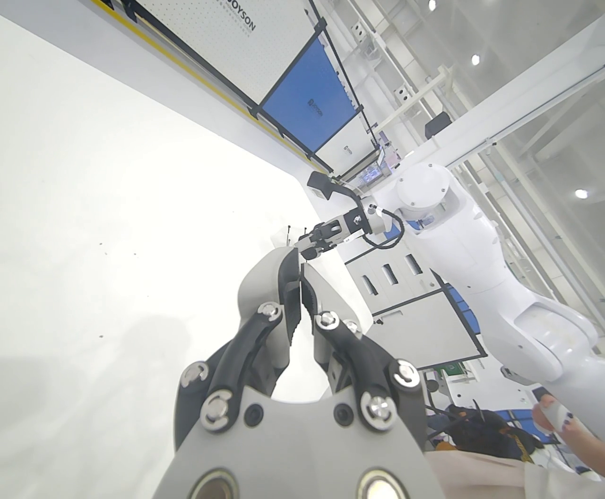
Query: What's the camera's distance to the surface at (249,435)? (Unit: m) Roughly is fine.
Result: Maybe 0.05 m.
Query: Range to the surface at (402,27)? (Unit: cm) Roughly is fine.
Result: It's about 349 cm away.
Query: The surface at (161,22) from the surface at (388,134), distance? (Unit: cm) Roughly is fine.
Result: Close to 377 cm.
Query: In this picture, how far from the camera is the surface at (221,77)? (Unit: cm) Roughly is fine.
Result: Roughly 185 cm from the viewpoint.
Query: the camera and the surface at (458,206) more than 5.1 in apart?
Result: yes
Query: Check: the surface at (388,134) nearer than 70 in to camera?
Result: no
